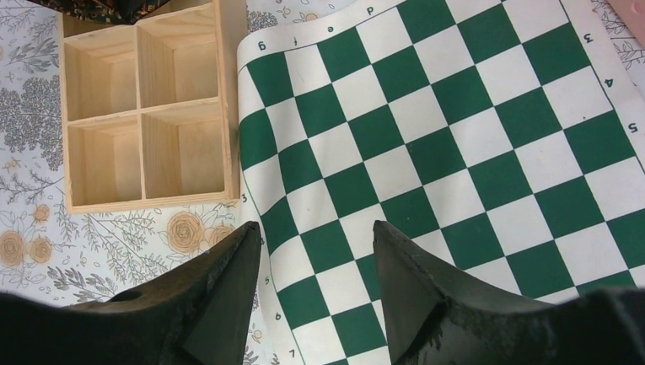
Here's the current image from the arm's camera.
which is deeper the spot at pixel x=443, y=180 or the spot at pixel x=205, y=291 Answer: The spot at pixel x=443, y=180
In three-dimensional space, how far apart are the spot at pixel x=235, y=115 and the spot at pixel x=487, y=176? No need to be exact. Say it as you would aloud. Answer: Twenty centimetres
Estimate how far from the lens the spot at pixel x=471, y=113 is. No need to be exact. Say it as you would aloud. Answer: Twenty-nine centimetres
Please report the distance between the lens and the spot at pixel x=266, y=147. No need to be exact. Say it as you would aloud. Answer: Twenty-eight centimetres
